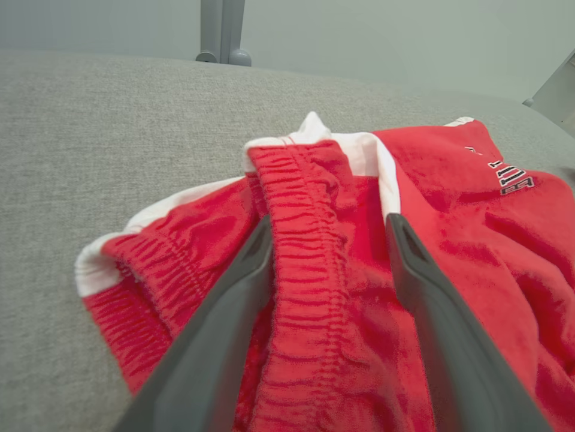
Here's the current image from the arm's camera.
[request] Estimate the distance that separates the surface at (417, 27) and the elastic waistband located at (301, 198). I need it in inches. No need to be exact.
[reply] 27 inches
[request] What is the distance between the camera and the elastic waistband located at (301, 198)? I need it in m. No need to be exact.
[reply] 0.10 meters
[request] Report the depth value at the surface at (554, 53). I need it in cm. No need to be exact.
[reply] 73 centimeters
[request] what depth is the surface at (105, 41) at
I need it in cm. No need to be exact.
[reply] 47 centimeters
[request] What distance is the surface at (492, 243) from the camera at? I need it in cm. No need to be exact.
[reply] 14 centimeters
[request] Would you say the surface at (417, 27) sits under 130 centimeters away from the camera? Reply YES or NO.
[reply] YES
